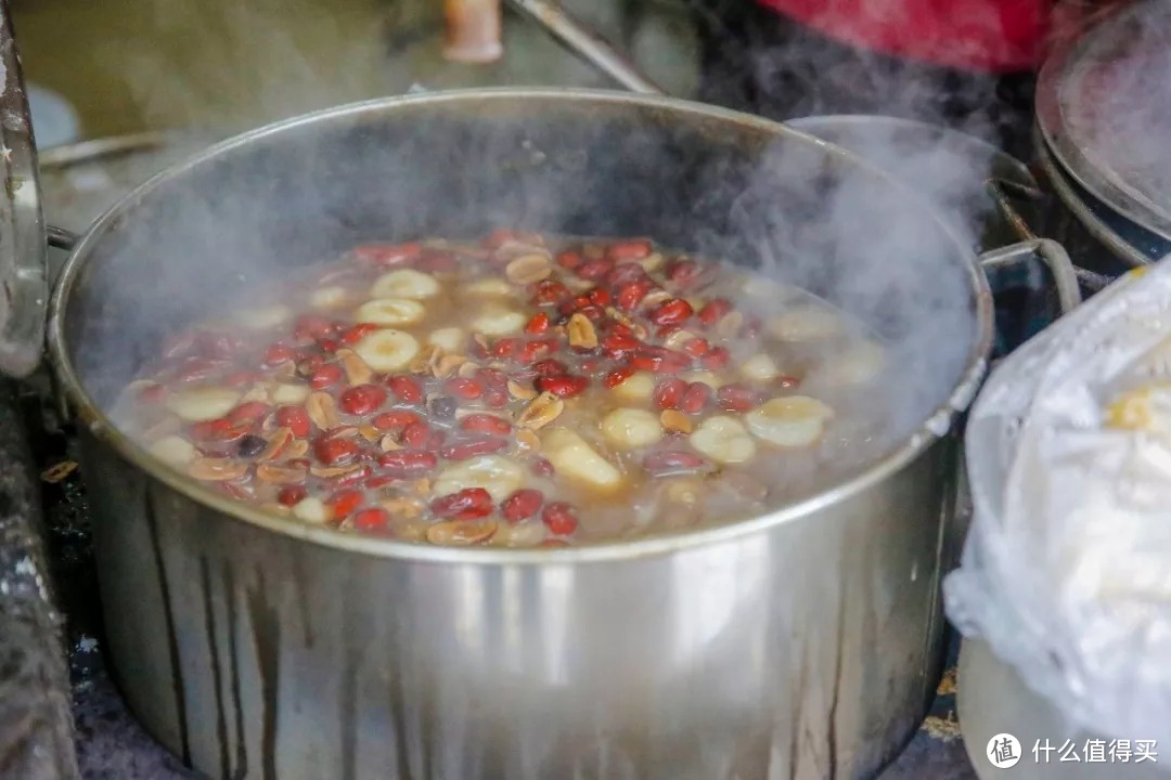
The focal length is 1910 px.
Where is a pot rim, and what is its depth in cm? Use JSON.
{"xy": [497, 558], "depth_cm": 70.3}
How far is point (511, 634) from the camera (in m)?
0.723
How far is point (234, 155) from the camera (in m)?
0.947
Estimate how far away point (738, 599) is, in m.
0.734
